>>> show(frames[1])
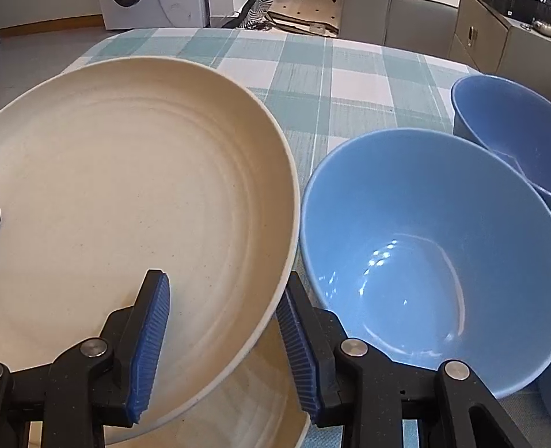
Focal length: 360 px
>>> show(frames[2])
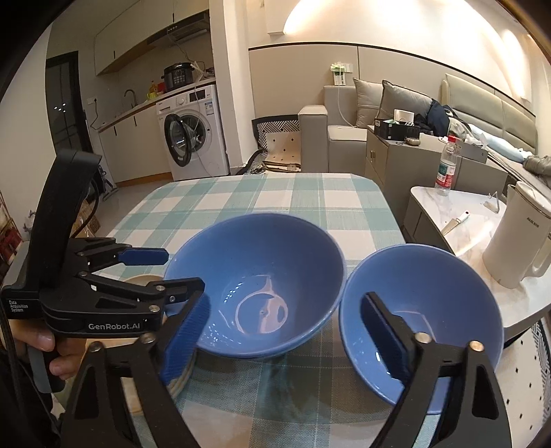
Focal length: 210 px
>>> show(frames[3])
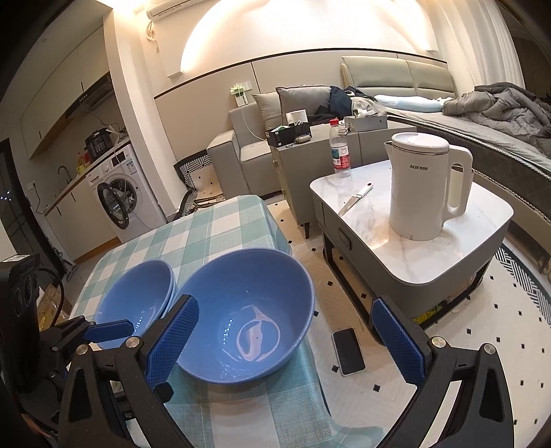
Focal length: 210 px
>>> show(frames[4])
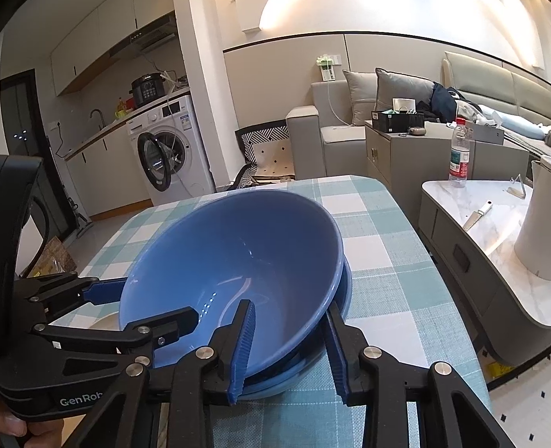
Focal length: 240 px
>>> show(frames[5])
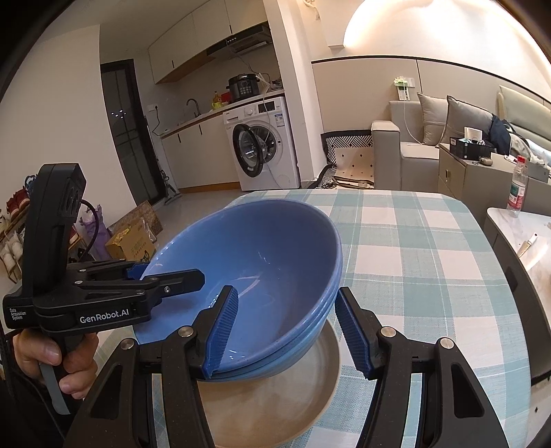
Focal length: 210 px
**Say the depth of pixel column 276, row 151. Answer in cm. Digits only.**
166.9

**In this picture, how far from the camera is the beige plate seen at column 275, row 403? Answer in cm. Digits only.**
15.5

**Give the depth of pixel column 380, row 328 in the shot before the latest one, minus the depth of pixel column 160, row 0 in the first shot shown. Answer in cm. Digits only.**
-121.4

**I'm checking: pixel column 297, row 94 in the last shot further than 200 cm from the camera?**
no

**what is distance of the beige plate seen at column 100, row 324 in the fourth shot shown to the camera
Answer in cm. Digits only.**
23.1

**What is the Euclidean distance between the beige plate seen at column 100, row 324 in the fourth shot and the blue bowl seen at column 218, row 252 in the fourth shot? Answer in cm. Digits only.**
20.2

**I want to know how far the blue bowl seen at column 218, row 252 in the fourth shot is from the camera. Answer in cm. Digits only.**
22.1

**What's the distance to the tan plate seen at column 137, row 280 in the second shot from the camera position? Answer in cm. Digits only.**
24.5

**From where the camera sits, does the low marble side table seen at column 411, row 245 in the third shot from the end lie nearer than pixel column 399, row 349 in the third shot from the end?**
no

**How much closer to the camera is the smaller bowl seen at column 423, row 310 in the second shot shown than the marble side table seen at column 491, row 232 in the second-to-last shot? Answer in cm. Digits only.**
19.8

